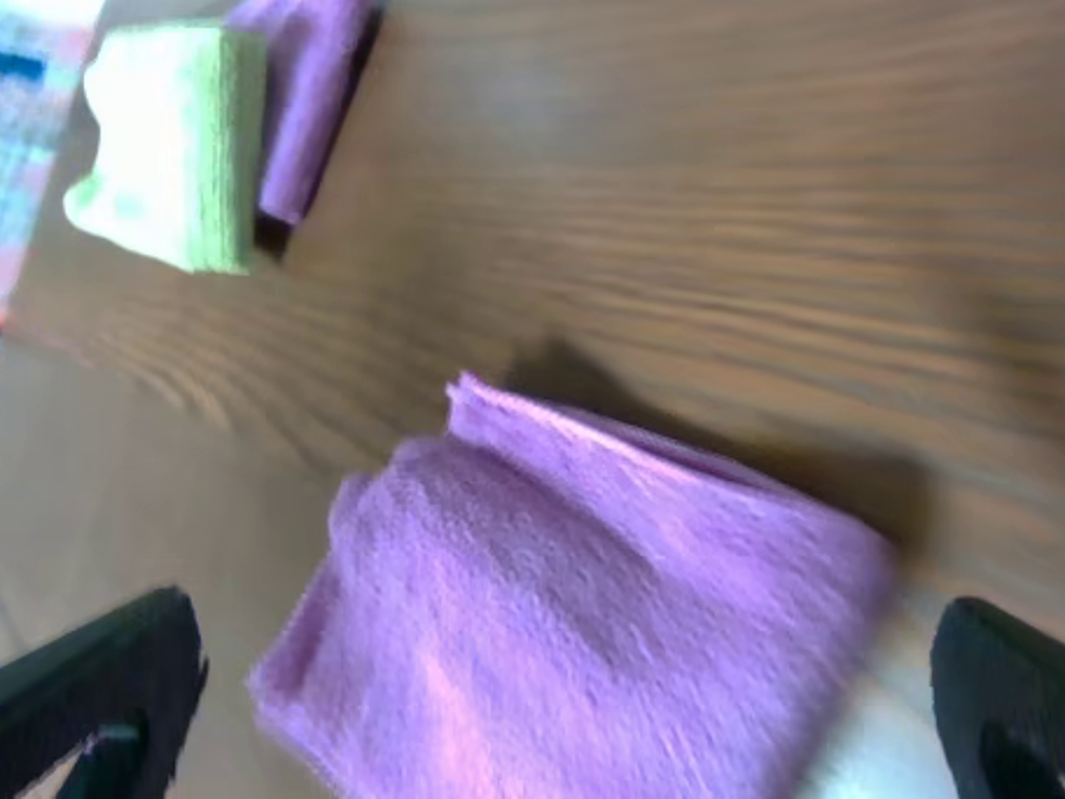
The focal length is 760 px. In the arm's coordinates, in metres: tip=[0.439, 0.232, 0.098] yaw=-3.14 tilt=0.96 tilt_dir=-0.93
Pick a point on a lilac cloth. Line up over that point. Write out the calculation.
Lilac cloth: at (578, 631)
Spot straight below the gripper: (808, 635)
Gap right in the image ≈ -0.051 m
Gap up in the image ≈ 0.000 m
Image right, in the arm's axes = (cos(yaw), sin(yaw)) = (cos(-3.14), sin(-3.14)) = (-1.000, -0.002)
Image up, in the arm's axes = (-sin(yaw), cos(yaw)) = (0.002, -1.000)
Move = gap right × image right + gap up × image up = -0.051 × (-1.000, -0.002) + 0.000 × (0.002, -1.000) = (0.051, 0.000) m
Target = tip + move = (0.439, 0.232) + (0.051, 0.000) = (0.490, 0.232) m
Length of the move = √(0.051² + 0.000²) = 0.051 m
Lined up before the move (within 0.02 m)? 0.051 ≥ 0.02, so no
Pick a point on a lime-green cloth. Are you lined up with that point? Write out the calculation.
Lime-green cloth: at (173, 78)
Spot straight below the gripper: (808, 635)
Gap right in the image ≈ -0.267 m
Gap up in the image ≈ 0.239 m
Image right, in the arm's axes = (cos(yaw), sin(yaw)) = (cos(-3.14), sin(-3.14)) = (-1.000, -0.002)
Image up, in the arm's axes = (-sin(yaw), cos(yaw)) = (0.002, -1.000)
Move = gap right × image right + gap up × image up = -0.267 × (-1.000, -0.002) + 0.239 × (0.002, -1.000) = (0.267, -0.238) m
Target = tip + move = (0.439, 0.232) + (0.267, -0.238) = (0.706, -0.006) m
Length of the move = √(0.267² + (-0.238)²) = 0.358 m
Lined up (within 0.02 m)? 0.358 ≥ 0.02, so no
